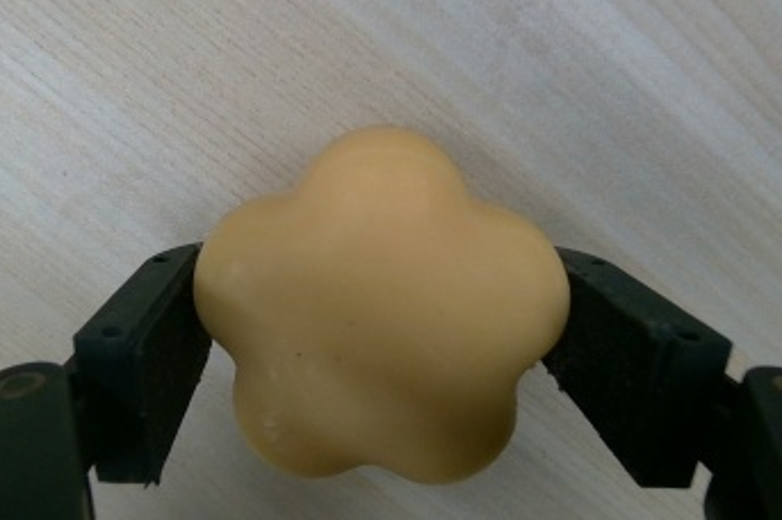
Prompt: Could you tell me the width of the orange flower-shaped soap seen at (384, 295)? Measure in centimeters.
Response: 5.4 cm.

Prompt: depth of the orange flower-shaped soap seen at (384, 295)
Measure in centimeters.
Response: 6.8 cm.

